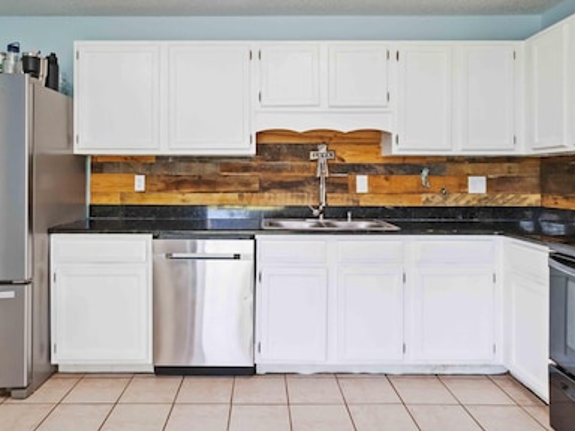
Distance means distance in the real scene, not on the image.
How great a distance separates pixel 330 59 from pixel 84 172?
6.05 ft

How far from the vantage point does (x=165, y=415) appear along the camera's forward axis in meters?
2.48

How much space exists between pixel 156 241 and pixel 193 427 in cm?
103

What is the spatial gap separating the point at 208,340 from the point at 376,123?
170 centimetres

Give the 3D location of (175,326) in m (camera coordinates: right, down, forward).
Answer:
(-0.65, 0.65, 2.88)

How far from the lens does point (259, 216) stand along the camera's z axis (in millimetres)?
3471

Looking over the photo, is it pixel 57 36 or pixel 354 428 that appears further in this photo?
pixel 57 36

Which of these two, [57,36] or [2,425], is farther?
[57,36]

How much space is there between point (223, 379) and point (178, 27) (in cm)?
234

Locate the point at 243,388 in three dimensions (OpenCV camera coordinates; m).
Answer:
(-0.25, 0.96, 2.81)

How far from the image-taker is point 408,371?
3.05 m

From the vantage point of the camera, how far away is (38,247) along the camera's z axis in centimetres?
269

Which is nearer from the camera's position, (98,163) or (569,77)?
(569,77)

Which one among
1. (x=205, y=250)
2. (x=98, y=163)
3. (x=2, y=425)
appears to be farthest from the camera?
(x=98, y=163)

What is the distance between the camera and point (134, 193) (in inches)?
134

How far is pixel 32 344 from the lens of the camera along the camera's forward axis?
2.66m

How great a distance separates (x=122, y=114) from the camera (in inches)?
121

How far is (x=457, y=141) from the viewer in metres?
3.21

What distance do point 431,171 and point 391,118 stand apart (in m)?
0.58

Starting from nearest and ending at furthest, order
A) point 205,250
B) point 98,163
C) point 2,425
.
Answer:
point 2,425 < point 205,250 < point 98,163

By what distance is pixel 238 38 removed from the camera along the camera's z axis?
3.36 m

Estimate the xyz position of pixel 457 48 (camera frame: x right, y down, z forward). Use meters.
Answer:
(1.07, -1.06, 3.16)

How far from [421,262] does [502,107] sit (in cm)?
115
